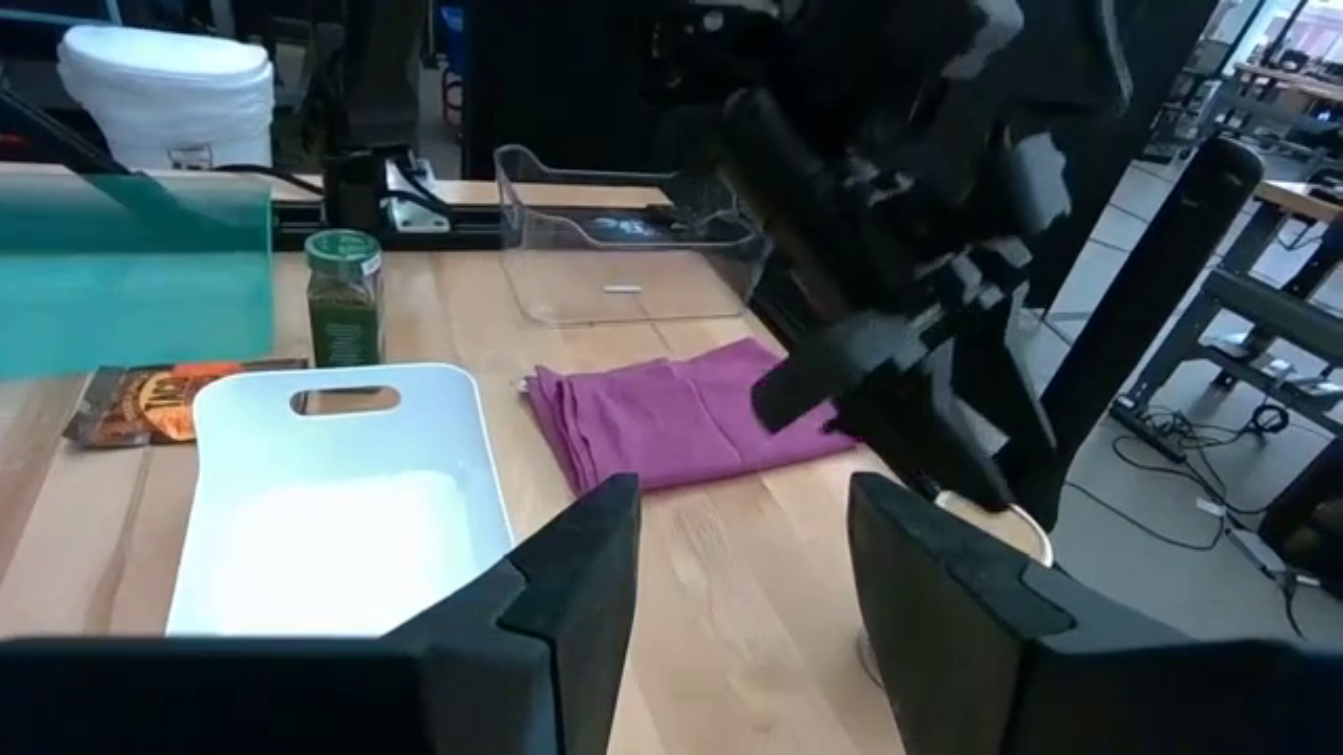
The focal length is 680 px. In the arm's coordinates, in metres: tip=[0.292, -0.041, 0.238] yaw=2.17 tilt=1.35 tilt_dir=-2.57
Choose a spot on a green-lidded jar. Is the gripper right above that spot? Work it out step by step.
Green-lidded jar: at (343, 250)
Spot straight below the gripper: below the picture
Gap right in the picture ≈ -0.208 m
Gap up in the picture ≈ 0.326 m
Picture right, in the arm's axes = (cos(yaw), sin(yaw)) = (cos(2.17), sin(2.17)) = (-0.564, 0.826)
Picture up, in the arm's axes = (-sin(yaw), cos(yaw)) = (-0.826, -0.564)
Move = gap right × picture right + gap up × picture up = -0.208 × (-0.564, 0.826) + 0.326 × (-0.826, -0.564) = (-0.152, -0.356) m
Target = tip + move = (0.292, -0.041) + (-0.152, -0.356) = (0.140, -0.397) m
Distance to move = √((-0.152)² + (-0.356)²) = 0.387 m
Lined up (within 0.02 m)? 0.387 ≥ 0.02, so no
